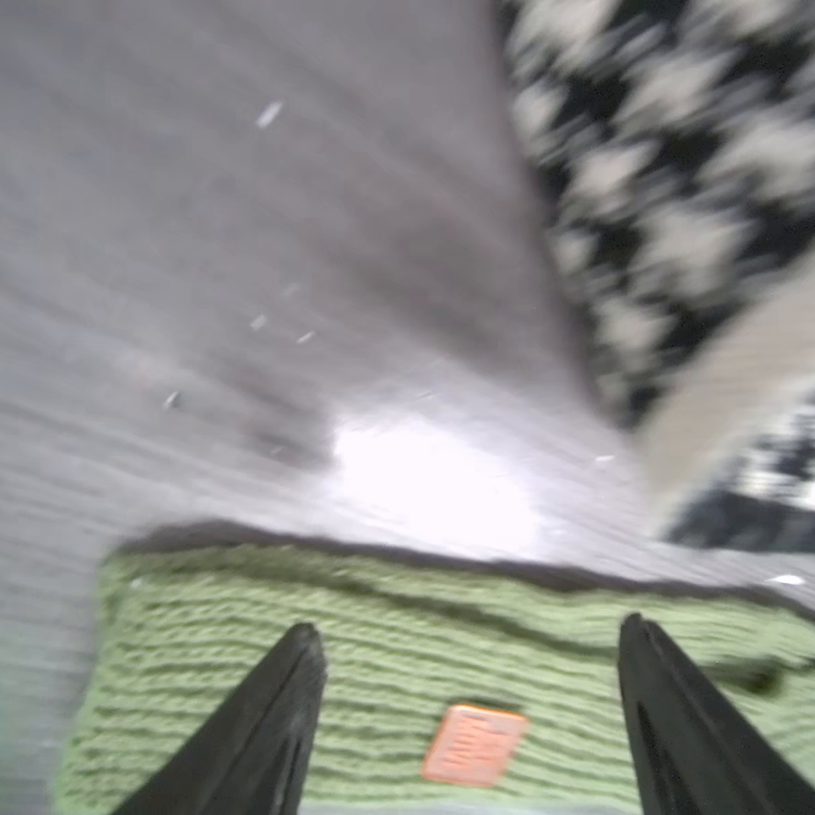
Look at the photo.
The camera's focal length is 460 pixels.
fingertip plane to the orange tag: 3.3 centimetres
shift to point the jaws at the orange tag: 0.4 centimetres right, 9.7 centimetres down
